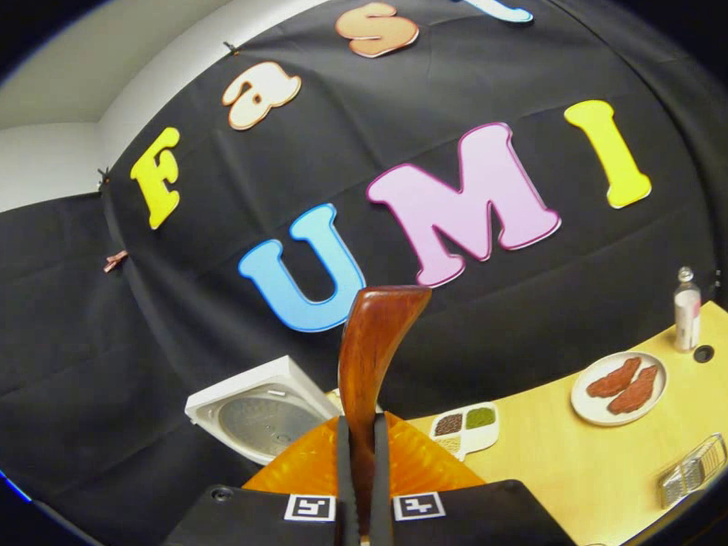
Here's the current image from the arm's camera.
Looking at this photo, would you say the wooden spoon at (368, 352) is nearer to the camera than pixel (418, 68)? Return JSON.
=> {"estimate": true}
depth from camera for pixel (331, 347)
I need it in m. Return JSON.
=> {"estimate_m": 0.783}
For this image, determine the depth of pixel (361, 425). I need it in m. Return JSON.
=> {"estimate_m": 0.112}
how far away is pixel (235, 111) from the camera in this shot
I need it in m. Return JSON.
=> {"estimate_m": 0.683}
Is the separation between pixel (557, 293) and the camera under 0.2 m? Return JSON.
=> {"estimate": false}
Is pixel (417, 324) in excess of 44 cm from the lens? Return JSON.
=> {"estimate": true}
